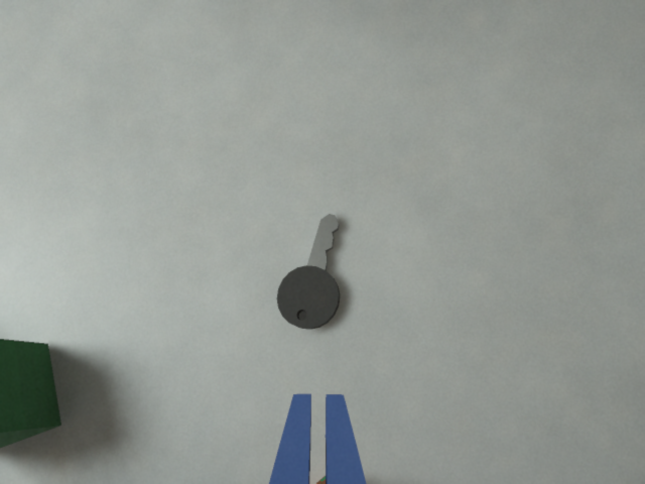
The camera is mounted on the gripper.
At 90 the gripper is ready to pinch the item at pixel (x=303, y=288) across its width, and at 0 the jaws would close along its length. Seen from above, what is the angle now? Approximately 90°.
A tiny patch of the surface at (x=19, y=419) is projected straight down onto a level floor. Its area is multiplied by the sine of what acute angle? Approximately 0°.
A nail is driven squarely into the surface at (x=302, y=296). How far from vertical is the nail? Approximately 0°.
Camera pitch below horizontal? Approximately 71°.
